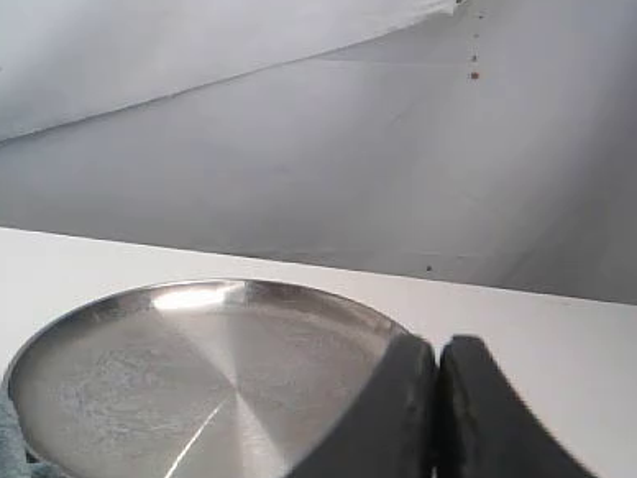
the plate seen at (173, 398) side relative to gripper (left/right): left
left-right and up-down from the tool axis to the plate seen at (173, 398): left: 0.15 metres, down: 0.21 metres
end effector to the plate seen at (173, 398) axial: 0.33 metres
